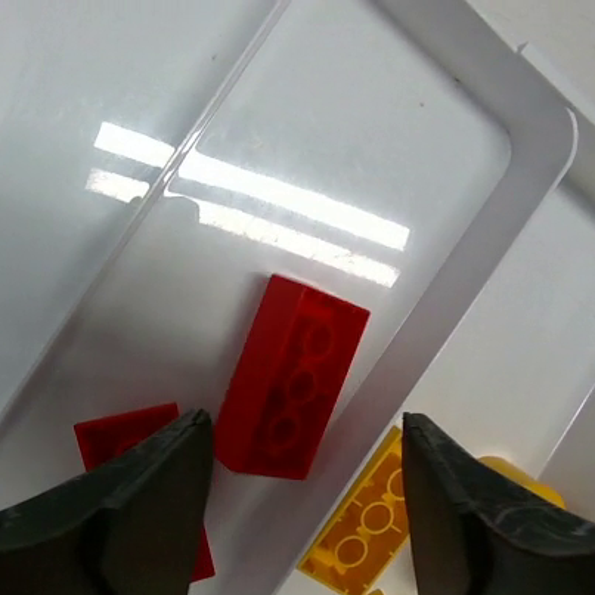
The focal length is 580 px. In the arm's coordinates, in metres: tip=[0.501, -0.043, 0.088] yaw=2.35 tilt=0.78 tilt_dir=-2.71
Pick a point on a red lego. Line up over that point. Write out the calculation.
Red lego: at (304, 332)
Spot straight below the gripper: (272, 394)
Offset right in the image ~ 0.010 m
Offset up in the image ~ 0.019 m
Image right, in the arm's axes = (cos(yaw), sin(yaw)) = (cos(2.35), sin(2.35)) = (-0.703, 0.711)
Image up, in the arm's axes = (-sin(yaw), cos(yaw)) = (-0.711, -0.703)
Move = offset right * image right + offset up * image up = 0.010 * (-0.703, 0.711) + 0.019 * (-0.711, -0.703) = (-0.021, -0.006) m
Goal = tip + move = (0.501, -0.043) + (-0.021, -0.006) = (0.480, -0.049) m
Distance to move = sqrt((-0.021)**2 + (-0.006)**2) = 0.022 m
Lined up before moving (within 0.02 m)? 0.022 >= 0.02, so no
